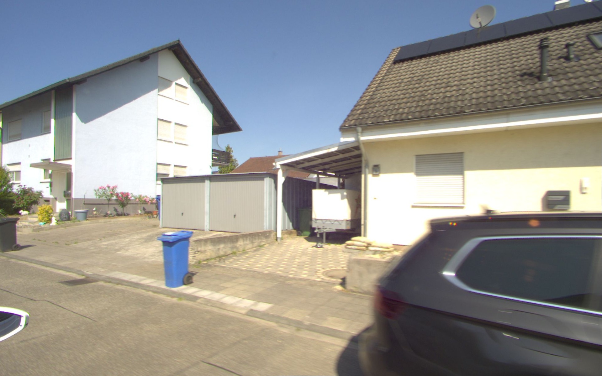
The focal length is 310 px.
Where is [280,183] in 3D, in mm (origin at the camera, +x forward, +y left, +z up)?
(10228, 705, 322)

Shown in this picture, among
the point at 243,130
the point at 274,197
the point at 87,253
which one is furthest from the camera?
the point at 243,130

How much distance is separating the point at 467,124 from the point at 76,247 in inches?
453

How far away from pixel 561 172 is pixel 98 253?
1153 cm

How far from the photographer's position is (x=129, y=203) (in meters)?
17.2

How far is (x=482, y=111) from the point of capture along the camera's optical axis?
6.67 m

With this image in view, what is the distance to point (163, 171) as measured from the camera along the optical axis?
20415 millimetres

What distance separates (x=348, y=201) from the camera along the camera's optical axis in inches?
367

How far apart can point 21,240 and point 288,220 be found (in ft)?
31.4

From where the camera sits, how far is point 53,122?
18499mm

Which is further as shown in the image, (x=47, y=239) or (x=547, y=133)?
(x=47, y=239)

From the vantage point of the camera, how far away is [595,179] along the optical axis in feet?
20.1

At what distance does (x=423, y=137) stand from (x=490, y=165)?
1.61m

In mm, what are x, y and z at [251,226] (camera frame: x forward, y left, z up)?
(10644, 1707, -1098)

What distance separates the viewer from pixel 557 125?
633 centimetres

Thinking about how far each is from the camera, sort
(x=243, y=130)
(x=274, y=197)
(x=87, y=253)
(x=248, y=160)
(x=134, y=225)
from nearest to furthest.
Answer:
1. (x=87, y=253)
2. (x=274, y=197)
3. (x=134, y=225)
4. (x=243, y=130)
5. (x=248, y=160)

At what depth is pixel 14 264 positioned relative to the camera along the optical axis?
731 centimetres

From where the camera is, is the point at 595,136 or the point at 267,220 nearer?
the point at 595,136

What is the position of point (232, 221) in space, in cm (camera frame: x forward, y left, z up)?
(1110, 248, -96)

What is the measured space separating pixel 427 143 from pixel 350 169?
6.35m

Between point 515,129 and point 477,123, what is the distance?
89cm

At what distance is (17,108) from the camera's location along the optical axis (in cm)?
2100

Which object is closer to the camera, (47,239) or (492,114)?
(492,114)
